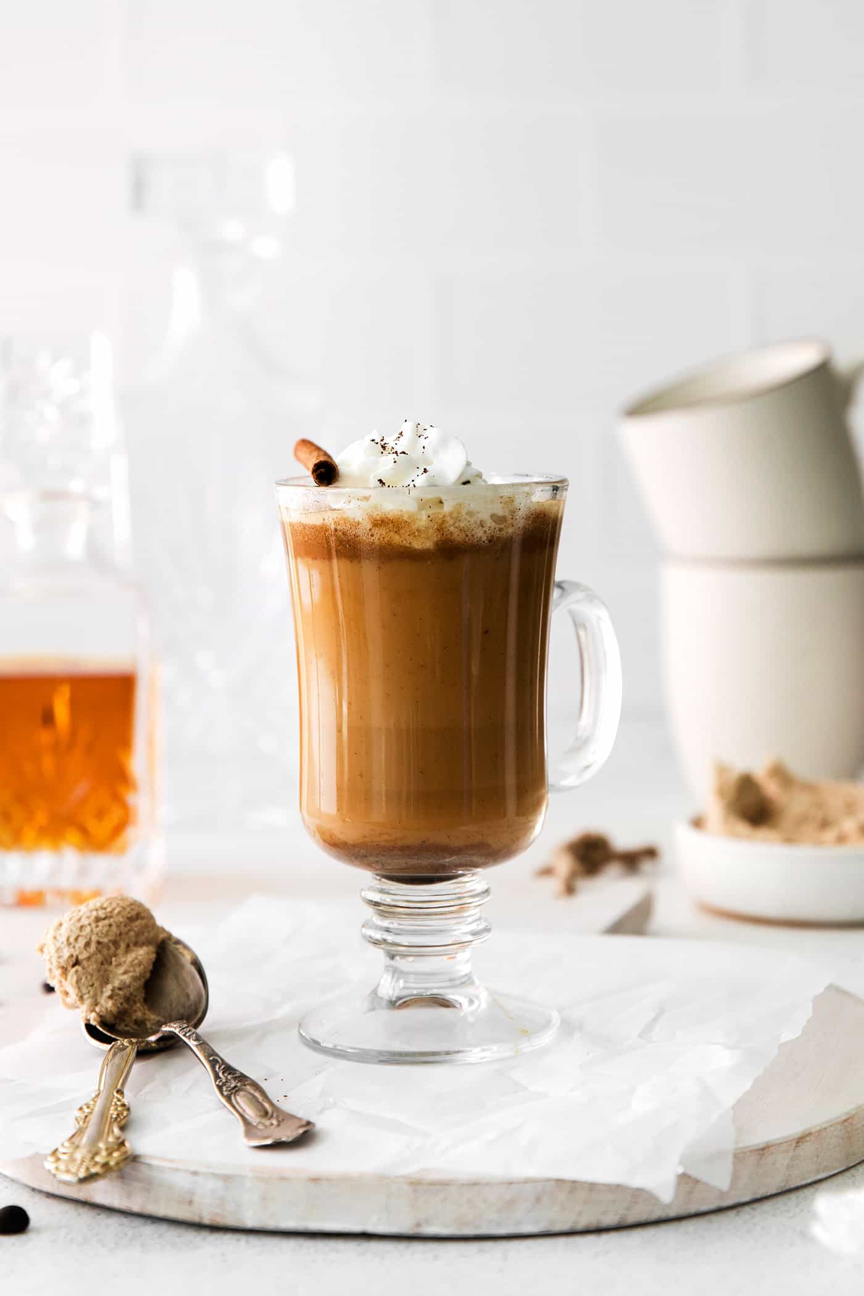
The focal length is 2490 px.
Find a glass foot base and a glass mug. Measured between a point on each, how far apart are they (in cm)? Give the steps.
Glass foot base: at (426, 1027), depth ~ 64.9 cm
Glass mug: at (431, 734), depth ~ 64.3 cm
Difference in the image plane ~ 7.7 cm
Depth difference = 64.9 - 64.3 = 0.6 cm
Distance = sqrt(difference in the image plane**2 + depth difference**2) = sqrt(7.7**2 + 0.6**2) = 7.7 cm
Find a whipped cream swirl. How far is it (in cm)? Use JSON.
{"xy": [407, 460], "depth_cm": 63.5}
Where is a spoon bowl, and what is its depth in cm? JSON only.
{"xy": [165, 998], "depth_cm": 64.8}
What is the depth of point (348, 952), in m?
0.72
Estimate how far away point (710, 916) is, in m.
0.82
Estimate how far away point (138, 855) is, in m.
0.85
